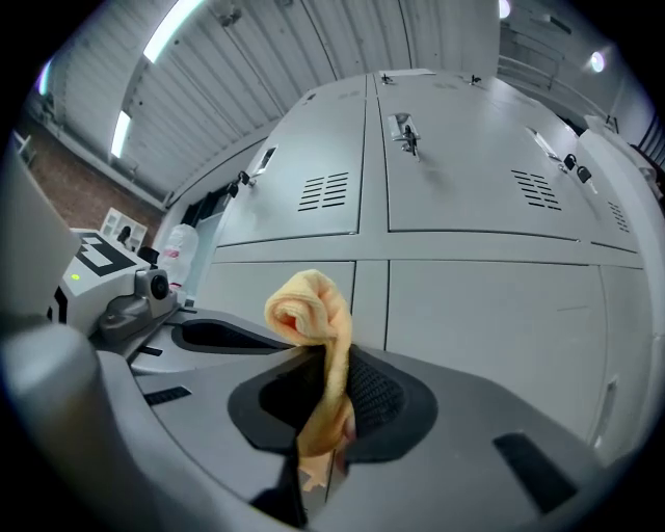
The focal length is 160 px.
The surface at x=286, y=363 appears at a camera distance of 7.3 cm.
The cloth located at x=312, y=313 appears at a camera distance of 9.2 cm.
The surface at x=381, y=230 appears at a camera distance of 14.9 cm.
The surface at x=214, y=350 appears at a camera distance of 7.3 cm.
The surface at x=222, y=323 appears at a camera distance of 10.0 cm.
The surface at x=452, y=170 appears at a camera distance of 14.5 cm.
